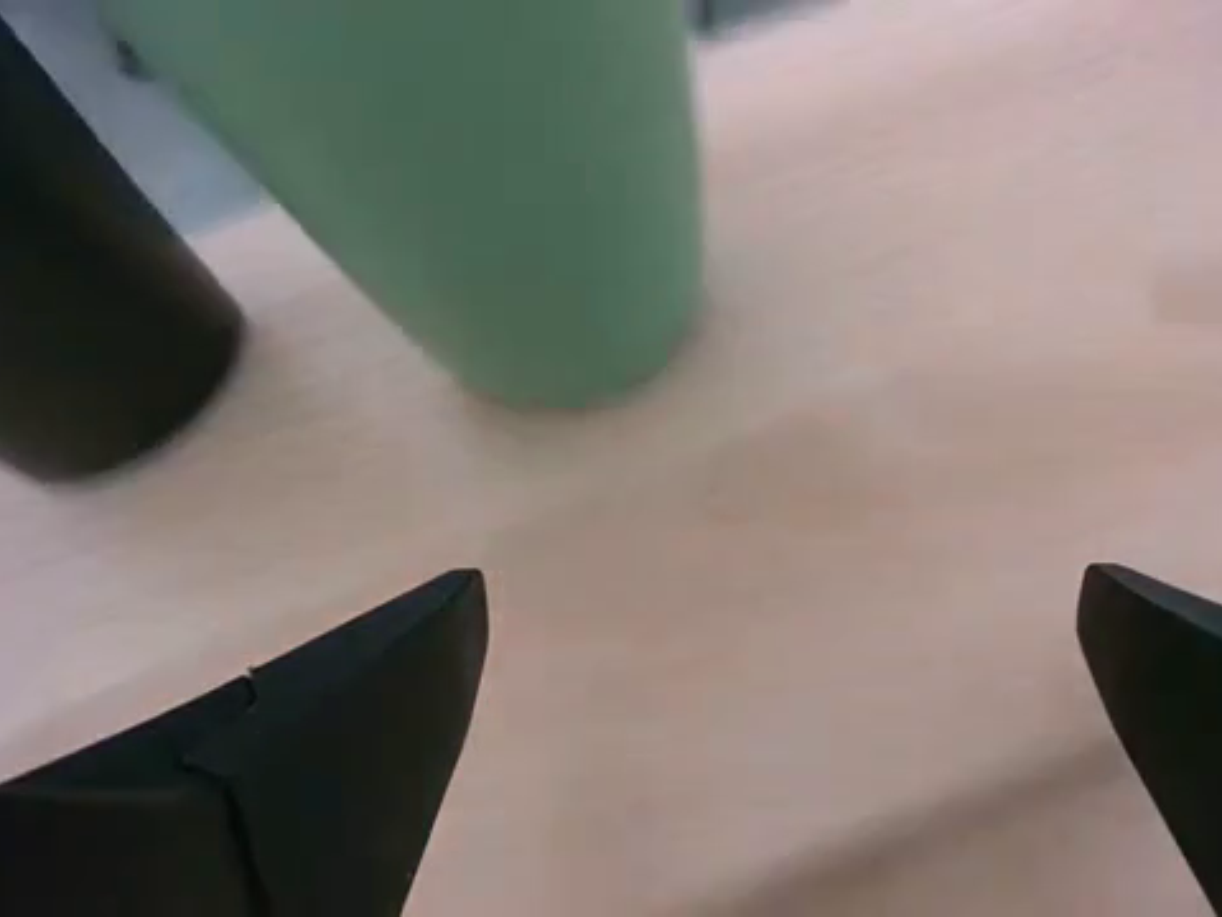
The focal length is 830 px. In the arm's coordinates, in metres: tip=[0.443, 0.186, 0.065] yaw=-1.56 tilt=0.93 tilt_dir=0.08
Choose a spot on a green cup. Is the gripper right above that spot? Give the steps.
Green cup: at (467, 177)
Spot straight below the gripper: (794, 664)
Error right in the image ≈ -0.038 m
Error up in the image ≈ 0.044 m
Image right, in the arm's axes = (cos(yaw), sin(yaw)) = (cos(-1.56), sin(-1.56)) = (0.011, -1.000)
Image up, in the arm's axes = (-sin(yaw), cos(yaw)) = (1.000, 0.011)
Move = error right × image right + error up × image up = -0.038 × (0.011, -1.000) + 0.044 × (1.000, 0.011) = (0.044, 0.038) m
Target = tip + move = (0.443, 0.186) + (0.044, 0.038) = (0.487, 0.224) m
Length of the move = √(0.044² + 0.038²) = 0.058 m
Lined up (within 0.02 m)? 0.058 ≥ 0.02, so no
